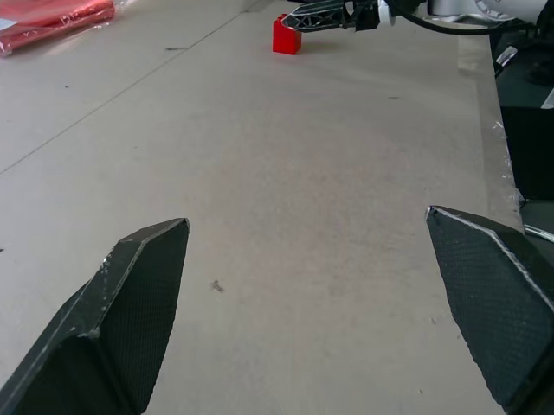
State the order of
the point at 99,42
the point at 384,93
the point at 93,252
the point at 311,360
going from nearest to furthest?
the point at 311,360 → the point at 93,252 → the point at 384,93 → the point at 99,42

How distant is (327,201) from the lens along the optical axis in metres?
0.249

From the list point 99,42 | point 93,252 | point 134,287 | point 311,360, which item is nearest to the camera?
point 134,287

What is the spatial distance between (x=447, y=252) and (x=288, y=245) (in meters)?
0.135

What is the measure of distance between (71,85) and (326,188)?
30.3 cm

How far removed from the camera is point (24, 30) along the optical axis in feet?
1.358

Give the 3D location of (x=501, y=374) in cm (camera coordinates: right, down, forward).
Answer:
(4.6, 3.4, 6.9)

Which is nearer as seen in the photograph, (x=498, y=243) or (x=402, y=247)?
(x=498, y=243)

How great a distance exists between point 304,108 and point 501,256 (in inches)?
11.63

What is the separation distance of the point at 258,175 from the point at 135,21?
1.343ft

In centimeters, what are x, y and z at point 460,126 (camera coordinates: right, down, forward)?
(17.4, -7.8, 32.3)

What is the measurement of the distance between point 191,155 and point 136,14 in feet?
1.296

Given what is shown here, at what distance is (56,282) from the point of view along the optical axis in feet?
0.635

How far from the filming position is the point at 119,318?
0.206 feet

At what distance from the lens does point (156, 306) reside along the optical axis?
78 mm

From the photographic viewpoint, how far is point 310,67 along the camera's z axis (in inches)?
16.16

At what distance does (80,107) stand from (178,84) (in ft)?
0.333

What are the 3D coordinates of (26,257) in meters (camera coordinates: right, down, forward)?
(-0.150, 0.029, 0.205)

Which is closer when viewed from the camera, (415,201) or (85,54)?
(415,201)

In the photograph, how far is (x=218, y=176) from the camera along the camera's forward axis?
265 millimetres

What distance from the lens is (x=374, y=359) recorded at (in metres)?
0.166

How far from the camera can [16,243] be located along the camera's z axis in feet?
0.697

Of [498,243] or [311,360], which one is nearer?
[498,243]
